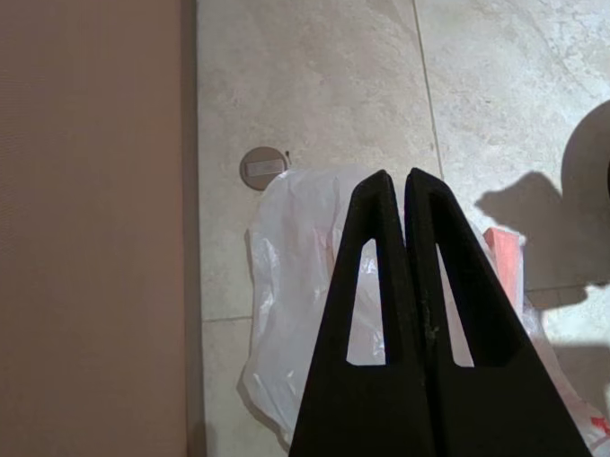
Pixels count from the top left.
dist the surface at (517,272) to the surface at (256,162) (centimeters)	34.6
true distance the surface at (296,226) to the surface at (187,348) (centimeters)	17.1
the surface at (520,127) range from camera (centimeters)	76.0
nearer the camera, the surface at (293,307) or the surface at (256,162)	surface at (293,307)
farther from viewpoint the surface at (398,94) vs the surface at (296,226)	surface at (398,94)
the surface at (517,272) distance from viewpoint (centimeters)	57.6
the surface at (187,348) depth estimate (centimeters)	61.7
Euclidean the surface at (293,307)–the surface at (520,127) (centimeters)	39.2
